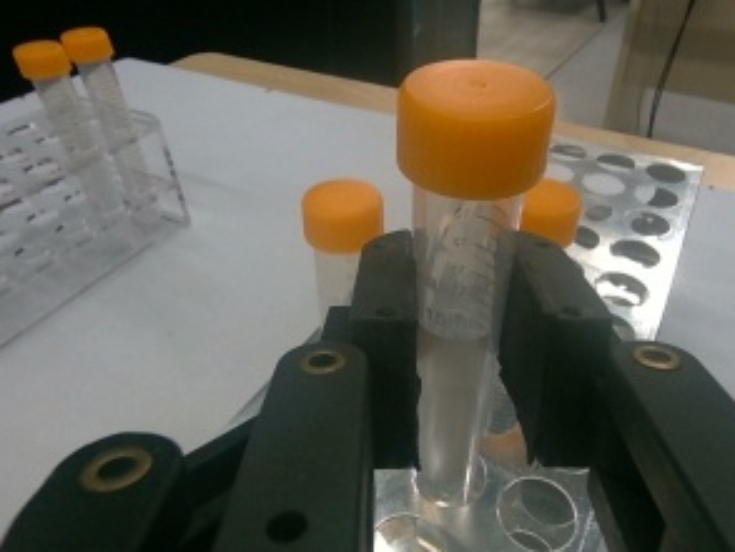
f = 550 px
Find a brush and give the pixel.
No brush in view, so I can't say.
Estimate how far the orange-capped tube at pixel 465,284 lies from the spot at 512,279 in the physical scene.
Roughly 1.3 cm.
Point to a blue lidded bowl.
No blue lidded bowl in view, so I can't say.
